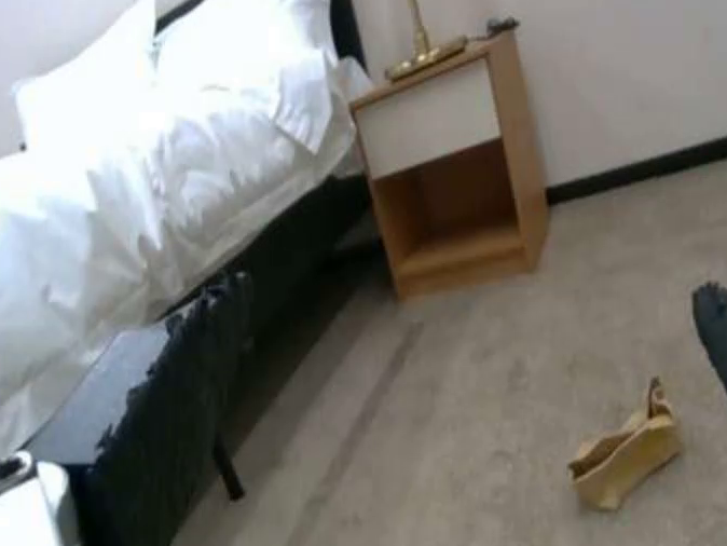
Input: Which one's nearer, the point at x=680, y=187 or the floor near x=627, y=448?
A. the point at x=680, y=187
B. the floor near x=627, y=448
Output: B
Input: How far from the camera would you say the point at x=113, y=458 is?
A. 12 centimeters
B. 7 centimeters
Output: B
Input: Which sits closer to the camera, the point at x=255, y=25 or the point at x=638, y=207, in this frame?
A. the point at x=255, y=25
B. the point at x=638, y=207
Output: B
Input: Camera distance of the point at x=261, y=43?
A. 239 centimeters
B. 155 centimeters
C. 65 centimeters
D. 101 centimeters
Output: B
Input: Along the viewing direction, how far away is the point at x=672, y=69?
A. 219 centimeters
B. 138 centimeters
Output: B
